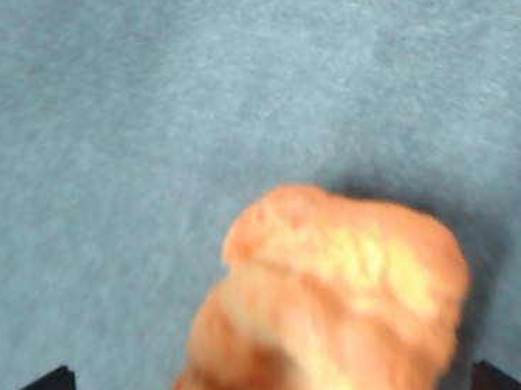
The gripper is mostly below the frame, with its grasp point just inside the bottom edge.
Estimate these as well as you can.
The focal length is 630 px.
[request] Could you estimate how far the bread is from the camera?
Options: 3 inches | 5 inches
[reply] 5 inches
